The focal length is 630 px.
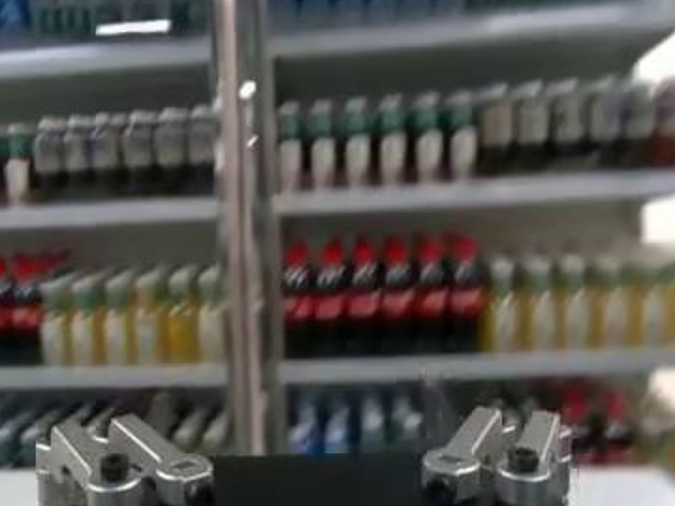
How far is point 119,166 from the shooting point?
1350 millimetres

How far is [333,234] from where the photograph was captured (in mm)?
1589

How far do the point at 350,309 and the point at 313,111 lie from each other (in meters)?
0.428

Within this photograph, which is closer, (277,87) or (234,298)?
(234,298)

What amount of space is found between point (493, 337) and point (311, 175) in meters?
0.511

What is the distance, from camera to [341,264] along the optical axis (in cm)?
134.5

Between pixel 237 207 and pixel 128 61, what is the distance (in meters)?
0.425

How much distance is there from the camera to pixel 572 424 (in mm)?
1308

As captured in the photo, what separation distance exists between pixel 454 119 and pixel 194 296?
0.671 metres

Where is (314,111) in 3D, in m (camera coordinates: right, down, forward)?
(-0.052, -0.301, 1.341)

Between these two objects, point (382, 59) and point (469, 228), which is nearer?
point (382, 59)

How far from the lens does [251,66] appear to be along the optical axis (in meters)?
1.256

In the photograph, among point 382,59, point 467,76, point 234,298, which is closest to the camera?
point 234,298

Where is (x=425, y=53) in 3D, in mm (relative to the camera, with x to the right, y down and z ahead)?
(193, -444, 1421)

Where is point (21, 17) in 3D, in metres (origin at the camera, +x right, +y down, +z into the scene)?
(-0.713, -0.530, 1.351)

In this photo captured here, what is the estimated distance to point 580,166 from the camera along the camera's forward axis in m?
1.344

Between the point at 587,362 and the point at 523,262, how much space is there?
234mm

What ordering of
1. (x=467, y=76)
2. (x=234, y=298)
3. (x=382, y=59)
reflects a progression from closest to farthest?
1. (x=234, y=298)
2. (x=382, y=59)
3. (x=467, y=76)

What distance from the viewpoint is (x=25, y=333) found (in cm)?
134.5

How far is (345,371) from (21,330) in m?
0.729

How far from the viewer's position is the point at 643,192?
129.4cm

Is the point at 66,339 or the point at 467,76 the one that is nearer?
the point at 66,339

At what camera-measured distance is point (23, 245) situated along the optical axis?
1635 mm
